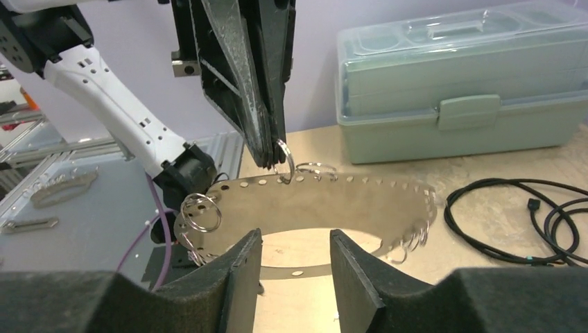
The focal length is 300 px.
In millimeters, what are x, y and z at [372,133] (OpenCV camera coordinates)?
(130, -66, 542)

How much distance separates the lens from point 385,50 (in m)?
0.486

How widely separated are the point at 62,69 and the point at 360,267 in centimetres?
46.1

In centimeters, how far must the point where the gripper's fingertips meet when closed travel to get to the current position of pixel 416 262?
34.2

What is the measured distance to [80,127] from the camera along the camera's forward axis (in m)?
0.929

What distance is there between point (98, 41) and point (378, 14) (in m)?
0.591

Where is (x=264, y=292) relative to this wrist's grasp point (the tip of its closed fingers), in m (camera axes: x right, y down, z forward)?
(-0.049, 0.150, 0.286)

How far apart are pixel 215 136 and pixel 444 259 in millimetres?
602

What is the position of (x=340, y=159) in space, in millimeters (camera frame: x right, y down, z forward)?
(85, -22, 632)

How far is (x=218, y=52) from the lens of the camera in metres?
0.178

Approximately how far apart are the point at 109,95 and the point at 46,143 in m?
0.872

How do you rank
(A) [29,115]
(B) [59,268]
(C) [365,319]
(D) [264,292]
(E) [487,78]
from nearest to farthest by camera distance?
(C) [365,319] → (D) [264,292] → (E) [487,78] → (B) [59,268] → (A) [29,115]

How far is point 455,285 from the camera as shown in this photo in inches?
1.39

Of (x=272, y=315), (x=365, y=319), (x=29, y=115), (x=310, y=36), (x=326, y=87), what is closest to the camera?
(x=365, y=319)

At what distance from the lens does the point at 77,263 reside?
528 mm

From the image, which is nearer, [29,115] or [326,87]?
[326,87]

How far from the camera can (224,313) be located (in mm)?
69

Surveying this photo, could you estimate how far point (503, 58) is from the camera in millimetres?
454

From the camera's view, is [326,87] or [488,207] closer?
[488,207]

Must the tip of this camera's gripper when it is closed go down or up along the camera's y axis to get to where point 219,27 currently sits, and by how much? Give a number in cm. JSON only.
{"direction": "up", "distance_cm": 9.4}

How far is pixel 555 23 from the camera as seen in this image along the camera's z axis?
1.493 feet

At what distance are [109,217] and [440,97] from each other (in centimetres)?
66.7

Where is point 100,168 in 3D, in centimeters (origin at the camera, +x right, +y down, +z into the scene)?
(-50.7, -0.4, 76.1)

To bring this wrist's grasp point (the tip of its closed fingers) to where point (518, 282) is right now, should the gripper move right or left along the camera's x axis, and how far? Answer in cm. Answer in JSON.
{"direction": "right", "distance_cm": 2.7}

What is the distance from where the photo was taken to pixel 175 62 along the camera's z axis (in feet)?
0.620

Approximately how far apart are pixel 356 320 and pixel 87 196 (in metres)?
0.781

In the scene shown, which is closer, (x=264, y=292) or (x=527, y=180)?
(x=264, y=292)
